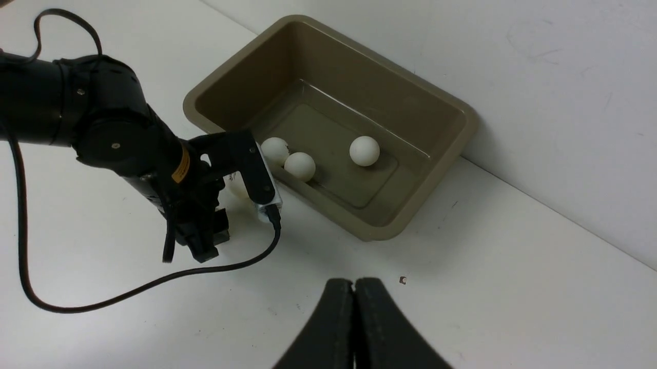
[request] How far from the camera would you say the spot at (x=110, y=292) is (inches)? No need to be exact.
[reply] About 21 inches
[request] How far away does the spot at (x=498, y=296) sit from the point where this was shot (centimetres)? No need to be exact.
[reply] About 55 centimetres
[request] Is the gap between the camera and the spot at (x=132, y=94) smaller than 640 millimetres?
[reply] Yes
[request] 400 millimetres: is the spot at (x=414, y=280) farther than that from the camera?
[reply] Yes
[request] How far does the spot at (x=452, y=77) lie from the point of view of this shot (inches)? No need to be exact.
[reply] About 23 inches
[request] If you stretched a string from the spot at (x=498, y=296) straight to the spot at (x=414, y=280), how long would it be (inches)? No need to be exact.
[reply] About 4 inches
